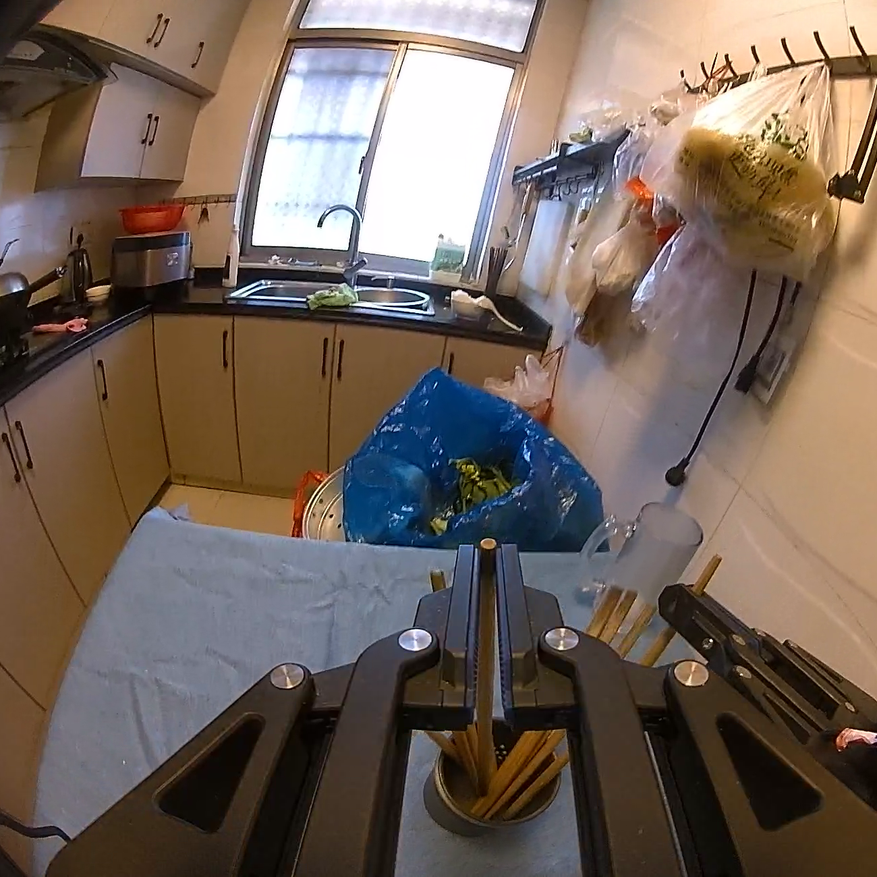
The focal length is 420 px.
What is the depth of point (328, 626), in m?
0.377
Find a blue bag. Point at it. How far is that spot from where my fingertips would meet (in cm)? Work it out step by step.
Where the fingertips would meet: pixel (487, 557), depth ≈ 13.1 cm
Blue bag: pixel (402, 476), depth ≈ 71.4 cm
Forward = object depth - fingertip depth = 71.4 - 13.1 = 58.3 cm
Right of the fingertips ≈ -15.0 cm
Down from the fingertips ≈ 1.3 cm
Straight-line distance = √(forward² + right² + down²) = √(58.3² + (-15.0)² + 1.3²) = 60.2 cm
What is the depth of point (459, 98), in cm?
138.8
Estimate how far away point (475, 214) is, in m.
1.694
